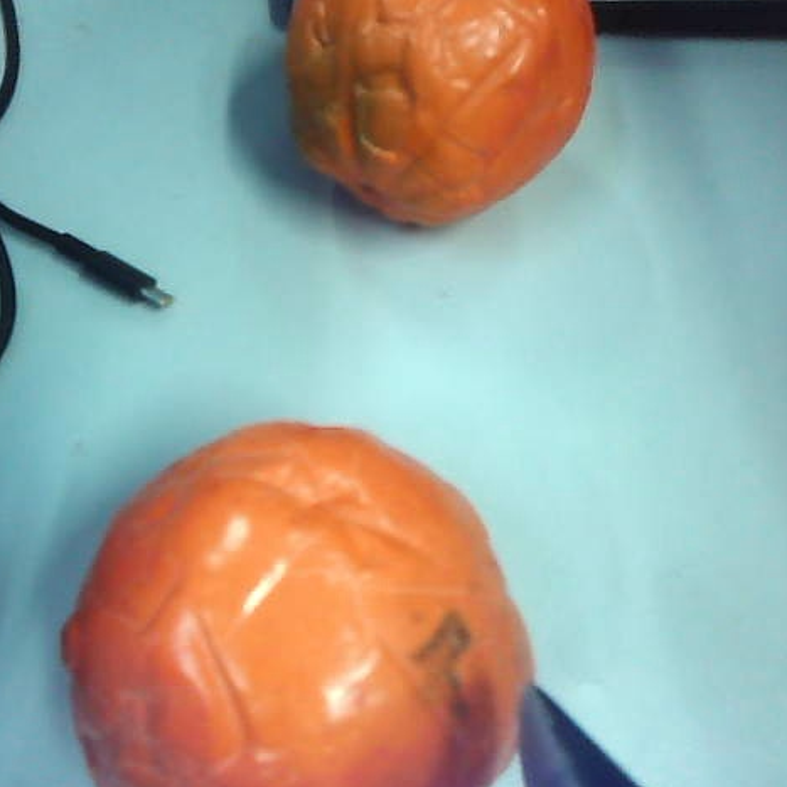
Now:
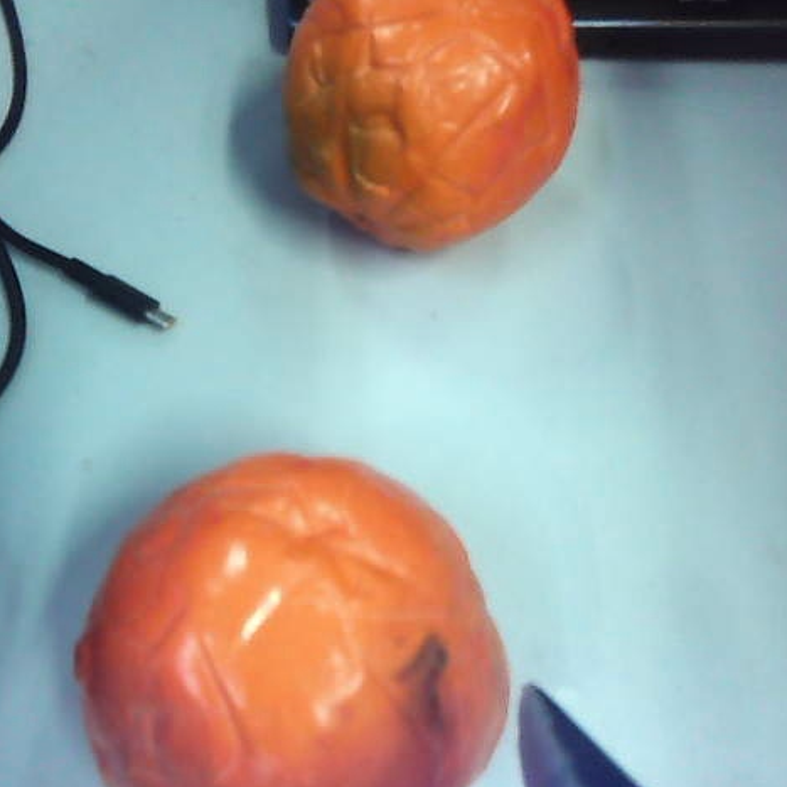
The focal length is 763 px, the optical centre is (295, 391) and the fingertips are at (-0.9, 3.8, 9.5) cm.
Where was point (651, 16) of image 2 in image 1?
out of view
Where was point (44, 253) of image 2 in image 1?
[34, 227]
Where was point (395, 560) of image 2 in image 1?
[409, 530]
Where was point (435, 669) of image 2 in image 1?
[456, 650]
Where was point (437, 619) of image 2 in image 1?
[457, 595]
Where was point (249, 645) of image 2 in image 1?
[251, 621]
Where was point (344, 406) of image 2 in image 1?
[350, 386]
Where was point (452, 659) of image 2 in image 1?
[474, 640]
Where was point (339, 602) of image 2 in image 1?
[350, 574]
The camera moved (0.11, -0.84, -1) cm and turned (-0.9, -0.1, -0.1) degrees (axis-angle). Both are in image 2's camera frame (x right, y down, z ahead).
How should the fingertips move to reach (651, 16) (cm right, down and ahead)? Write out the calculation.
In image 1: out of view, so can't triangulate
Estimated depth ≈ 24.1 cm
Right of the camera ≈ 11.1 cm
Down from the camera ≈ -11.8 cm
From the fingertips = (right, down, depth) - fingertips = (11.1, -11.8, 24.1) - (-0.9, 3.8, 9.5) = (12.0, -15.6, 14.6) cm
Between the fingers? no
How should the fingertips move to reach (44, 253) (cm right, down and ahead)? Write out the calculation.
In image 1: (34, 227)
Lens distortion: small
With the camera's turn undone = (34, 227) rotated by (0.9, 0.1, 0.1) degrees = (35, 214)
Disparity in y = 214 - 253 = -39 px
Pixels from centre = 214 - 391 = -177 px
Depth = (focal length * move down - pixels from centre * move ahead) / disparity = (763 * (-0.84) - (-177) * (-1)) / (-39) = (-640.92 - 177) / (-39) = -817.92 / (-39) = 21.0 cm
Right of the camera = (x - centre x) * depth / focal length = (44 - 295) * 21.0 / 763 = -6.9 cm
Down from the camera = (y - centre y) * depth / focal length = (253 - 391) * 21.0 / 763 = -3.8 cm
From the fingertips = (right, down, depth) - fingertips = (-6.9, -3.8, 21.0) - (-0.9, 3.8, 9.5) = (-6.0, -7.6, 11.5) cm
Between the fingers? no
